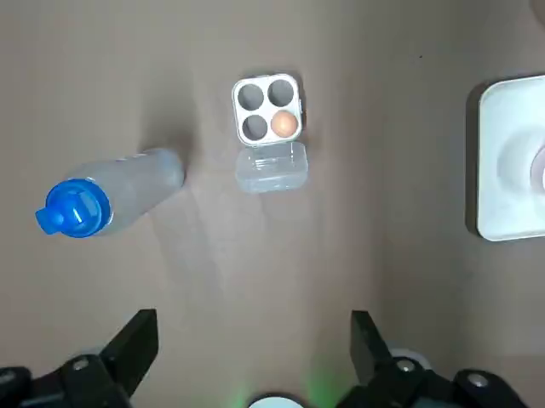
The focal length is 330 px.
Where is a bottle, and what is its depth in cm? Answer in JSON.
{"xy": [103, 195], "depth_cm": 34.5}
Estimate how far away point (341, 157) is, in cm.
55.8
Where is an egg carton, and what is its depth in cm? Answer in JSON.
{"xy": [260, 97], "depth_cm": 51.8}
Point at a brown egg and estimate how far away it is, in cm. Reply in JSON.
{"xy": [284, 122], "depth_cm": 49.3}
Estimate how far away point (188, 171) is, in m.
0.57
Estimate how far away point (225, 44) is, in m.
0.52
